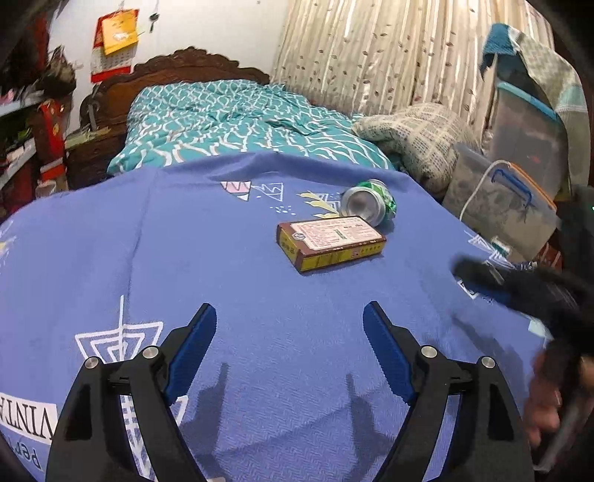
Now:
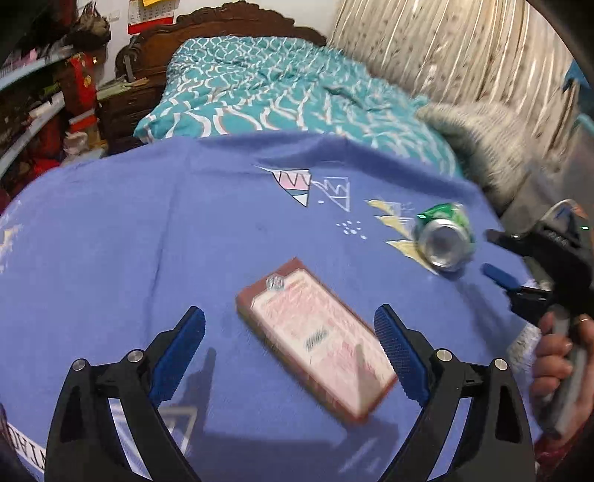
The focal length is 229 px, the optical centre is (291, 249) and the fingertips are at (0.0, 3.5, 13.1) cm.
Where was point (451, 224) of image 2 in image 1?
[365, 188]
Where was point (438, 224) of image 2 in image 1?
[353, 191]
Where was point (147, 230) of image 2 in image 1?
[121, 237]
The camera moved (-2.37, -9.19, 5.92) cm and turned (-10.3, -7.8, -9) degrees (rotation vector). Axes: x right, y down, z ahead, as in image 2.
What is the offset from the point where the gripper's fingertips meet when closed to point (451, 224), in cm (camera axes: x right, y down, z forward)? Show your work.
Match in image 1: (365, 188)
Lens distortion: significant, but it mostly cancels in the depth
Without the rotation = (365, 188) rotated by (10.3, 7.8, 9) degrees = (421, 153)
Shift in y = 153 - 224 = -71 px
Pixels from centre = 153 - 249 = -96 px
Depth = (focal length × move down - pixels from centre × move ahead) / shift = (229 × (-9.19) - (-96) × 5.92) / (-71) = (-2104.51 - (-568.32)) / (-71) = -1536.19 / (-71) = 21.6 cm
Right of the camera ≈ 18.5 cm
Down from the camera ≈ -2.9 cm
From the fingertips = (right, down, depth) - fingertips = (18.5, -2.9, 21.6) - (0.0, 3.5, 13.1) = (18.5, -6.4, 8.5) cm
Between the fingers? no
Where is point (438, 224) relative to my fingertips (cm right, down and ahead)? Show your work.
Match in image 1: (353, 191)
Lens distortion: significant, but it mostly cancels in the depth
Without the rotation = (353, 191) rotated by (10.3, 7.8, 9) degrees = (406, 155)
Shift in y = 155 - 224 = -69 px
Pixels from centre = 155 - 249 = -94 px
Depth = (focal length × move down - pixels from centre × move ahead) / shift = (229 × (-9.19) - (-94) × 5.92) / (-69) = (-2104.51 - (-556.48)) / (-69) = -1548.03 / (-69) = 22.4 cm
Right of the camera ≈ 17.1 cm
Down from the camera ≈ -2.9 cm
From the fingertips = (right, down, depth) - fingertips = (17.1, -2.9, 22.4) - (0.0, 3.5, 13.1) = (17.1, -6.4, 9.3) cm
Between the fingers? no
